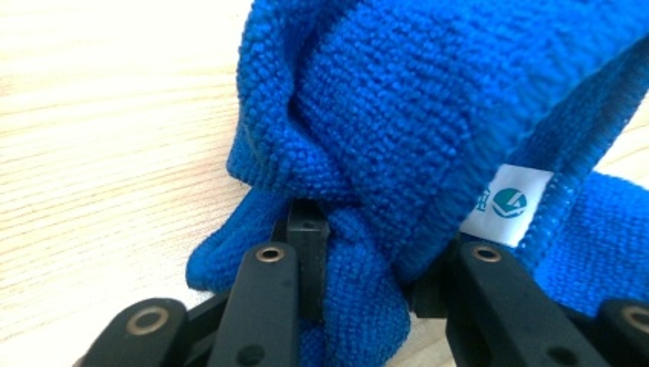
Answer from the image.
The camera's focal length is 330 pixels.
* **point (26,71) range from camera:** 139 mm.
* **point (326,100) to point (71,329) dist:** 98 mm.
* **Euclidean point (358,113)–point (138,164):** 94 mm.
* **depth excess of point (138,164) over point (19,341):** 31 mm.
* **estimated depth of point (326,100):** 76 mm.
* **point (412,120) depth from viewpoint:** 63 mm.
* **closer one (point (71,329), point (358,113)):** Point (358,113).
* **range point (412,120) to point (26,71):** 165 mm.
